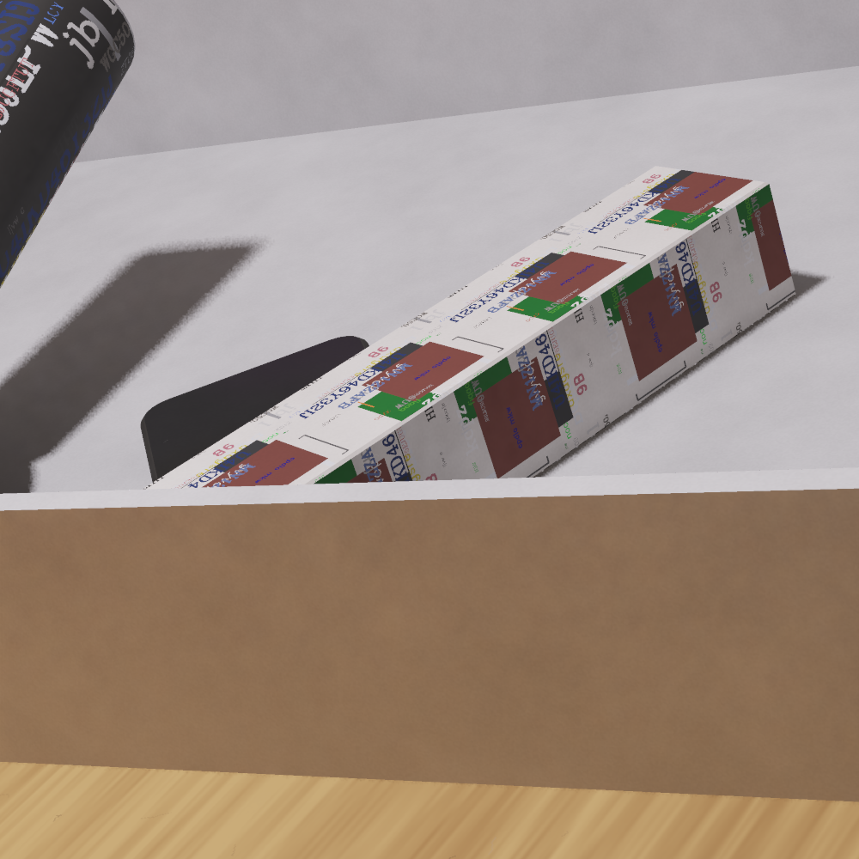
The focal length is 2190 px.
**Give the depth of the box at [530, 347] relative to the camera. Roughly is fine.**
58 cm

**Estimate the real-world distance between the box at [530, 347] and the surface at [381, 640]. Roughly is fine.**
13 cm

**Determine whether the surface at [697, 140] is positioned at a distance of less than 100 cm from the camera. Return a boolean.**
true

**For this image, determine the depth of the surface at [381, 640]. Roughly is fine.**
47 cm

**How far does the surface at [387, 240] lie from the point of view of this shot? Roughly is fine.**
77 cm

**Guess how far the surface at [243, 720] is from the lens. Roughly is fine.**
50 cm

